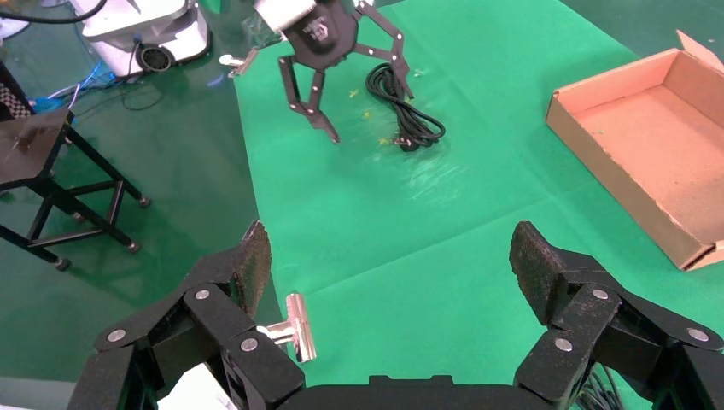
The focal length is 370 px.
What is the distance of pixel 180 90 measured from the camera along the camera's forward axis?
2.00 m

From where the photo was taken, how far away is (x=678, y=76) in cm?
48.9

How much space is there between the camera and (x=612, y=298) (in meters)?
0.10

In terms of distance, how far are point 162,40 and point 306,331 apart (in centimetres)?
227.1

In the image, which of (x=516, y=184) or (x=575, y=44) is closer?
(x=516, y=184)

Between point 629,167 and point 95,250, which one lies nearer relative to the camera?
point 629,167

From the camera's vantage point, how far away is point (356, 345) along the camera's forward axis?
0.37 meters

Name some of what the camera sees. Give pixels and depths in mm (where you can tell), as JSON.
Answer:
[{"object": "box", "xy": [598, 162], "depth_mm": 430}, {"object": "cable", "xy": [408, 112]}]

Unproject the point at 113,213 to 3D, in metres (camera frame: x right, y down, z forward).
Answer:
(-0.917, 0.015, 1.348)

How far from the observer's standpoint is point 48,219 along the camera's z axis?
149.2cm

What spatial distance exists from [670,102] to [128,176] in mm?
1837

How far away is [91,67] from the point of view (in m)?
2.24

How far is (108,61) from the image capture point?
2008 millimetres

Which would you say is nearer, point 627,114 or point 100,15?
point 627,114

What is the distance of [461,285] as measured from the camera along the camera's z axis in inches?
15.33

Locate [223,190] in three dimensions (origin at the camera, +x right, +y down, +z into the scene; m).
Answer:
(-0.576, -0.074, 1.518)

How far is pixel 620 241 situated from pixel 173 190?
1571mm

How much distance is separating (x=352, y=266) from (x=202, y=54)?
2.23 metres
